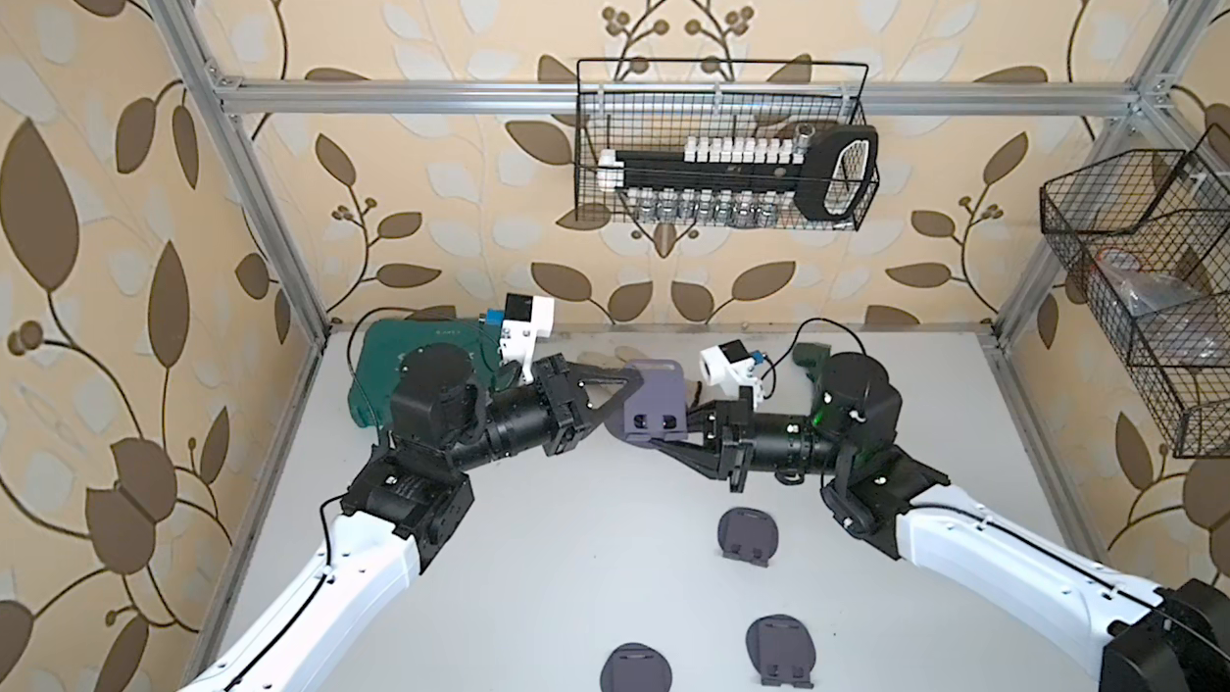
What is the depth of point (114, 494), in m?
0.787
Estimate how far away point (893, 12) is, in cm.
86.4
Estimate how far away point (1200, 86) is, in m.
0.869
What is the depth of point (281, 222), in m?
1.095
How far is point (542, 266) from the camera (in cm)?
116.8
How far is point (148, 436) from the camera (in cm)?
84.1
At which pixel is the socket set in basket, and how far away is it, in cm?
(825, 172), 84.7 cm
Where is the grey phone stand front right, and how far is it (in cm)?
(779, 647), 88.0 cm
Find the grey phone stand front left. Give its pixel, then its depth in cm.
(635, 679), 85.5 cm
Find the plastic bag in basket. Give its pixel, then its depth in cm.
(1177, 321), 71.3 cm
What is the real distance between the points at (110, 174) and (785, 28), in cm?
78.7
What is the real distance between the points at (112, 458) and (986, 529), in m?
0.861
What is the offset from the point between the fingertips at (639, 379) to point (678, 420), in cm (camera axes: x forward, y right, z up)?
-0.3, 3.7, -3.9
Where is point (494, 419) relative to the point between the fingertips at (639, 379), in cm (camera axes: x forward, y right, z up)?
-6.8, -12.5, -3.5
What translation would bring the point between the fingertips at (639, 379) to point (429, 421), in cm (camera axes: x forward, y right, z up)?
-14.2, -16.1, -3.5
